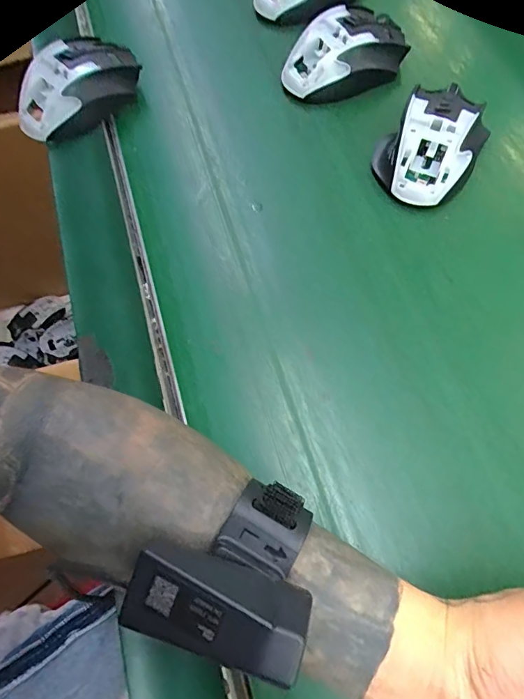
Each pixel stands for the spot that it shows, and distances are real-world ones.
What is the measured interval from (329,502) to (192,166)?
0.287m

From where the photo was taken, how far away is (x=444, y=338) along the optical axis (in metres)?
0.313

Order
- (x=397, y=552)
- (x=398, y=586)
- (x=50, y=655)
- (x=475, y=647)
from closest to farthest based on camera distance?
(x=475, y=647) < (x=398, y=586) < (x=397, y=552) < (x=50, y=655)

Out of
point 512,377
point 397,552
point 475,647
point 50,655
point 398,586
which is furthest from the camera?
point 50,655

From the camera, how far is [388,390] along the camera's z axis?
30.3cm

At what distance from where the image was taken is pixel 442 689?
0.183 m

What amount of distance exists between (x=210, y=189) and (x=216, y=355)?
148mm

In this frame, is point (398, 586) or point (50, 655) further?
point (50, 655)

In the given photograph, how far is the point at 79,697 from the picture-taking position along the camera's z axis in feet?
1.092

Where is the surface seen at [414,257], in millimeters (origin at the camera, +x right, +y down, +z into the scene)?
(114, -69, 339)

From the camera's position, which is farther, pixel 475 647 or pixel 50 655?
pixel 50 655

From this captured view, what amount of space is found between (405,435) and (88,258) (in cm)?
25.2

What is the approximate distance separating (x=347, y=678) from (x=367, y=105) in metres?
0.421

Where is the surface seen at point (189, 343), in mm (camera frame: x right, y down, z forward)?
(-50, -4, 313)

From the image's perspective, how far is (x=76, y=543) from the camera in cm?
20.9

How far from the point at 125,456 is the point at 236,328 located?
13.9cm

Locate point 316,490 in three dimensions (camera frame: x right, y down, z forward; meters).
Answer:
(0.033, 0.086, 0.274)

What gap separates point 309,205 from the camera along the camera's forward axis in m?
0.365

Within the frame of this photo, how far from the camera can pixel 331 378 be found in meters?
0.310

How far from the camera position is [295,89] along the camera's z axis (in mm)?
399

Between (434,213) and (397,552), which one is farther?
(434,213)

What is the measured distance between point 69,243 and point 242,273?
0.133 metres

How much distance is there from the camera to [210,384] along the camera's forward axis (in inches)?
11.88
